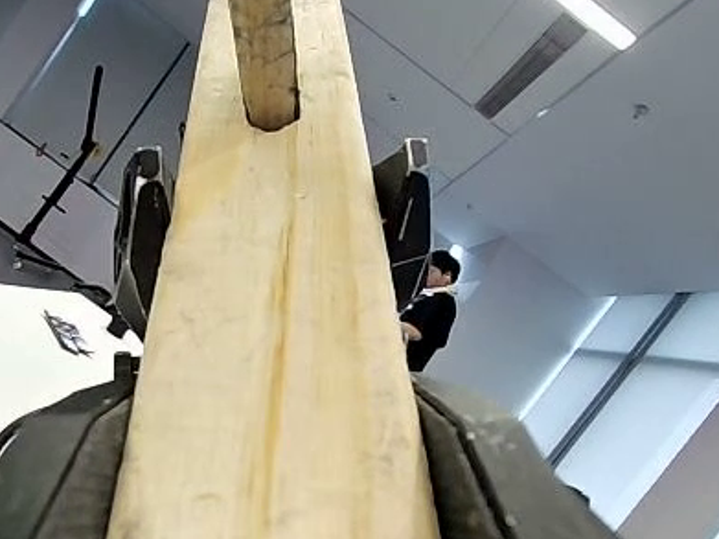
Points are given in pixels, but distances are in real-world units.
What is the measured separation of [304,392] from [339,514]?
0.02 m

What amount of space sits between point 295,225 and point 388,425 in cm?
4.2

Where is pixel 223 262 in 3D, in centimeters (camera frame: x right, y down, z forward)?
(-2.3, -0.1, 9.2)

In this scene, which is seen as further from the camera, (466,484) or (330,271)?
(330,271)

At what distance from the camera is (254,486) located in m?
0.07

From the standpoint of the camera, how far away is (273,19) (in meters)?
0.11

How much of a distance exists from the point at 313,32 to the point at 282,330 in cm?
9.4

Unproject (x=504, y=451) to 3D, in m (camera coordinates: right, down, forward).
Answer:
(0.017, 0.022, 0.066)

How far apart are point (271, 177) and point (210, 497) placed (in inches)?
2.44

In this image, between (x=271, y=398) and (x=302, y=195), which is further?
(x=302, y=195)

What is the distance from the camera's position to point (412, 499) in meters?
0.07

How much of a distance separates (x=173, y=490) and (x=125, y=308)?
7.8 centimetres

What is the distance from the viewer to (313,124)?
119 millimetres

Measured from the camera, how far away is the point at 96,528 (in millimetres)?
58

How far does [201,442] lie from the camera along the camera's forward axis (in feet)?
0.23

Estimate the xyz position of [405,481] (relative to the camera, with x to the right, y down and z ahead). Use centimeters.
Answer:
(0.6, 2.7, 6.8)

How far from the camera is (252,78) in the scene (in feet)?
0.38

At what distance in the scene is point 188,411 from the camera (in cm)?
7.2

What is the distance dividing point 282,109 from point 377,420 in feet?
0.23

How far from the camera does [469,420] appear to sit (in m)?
0.07
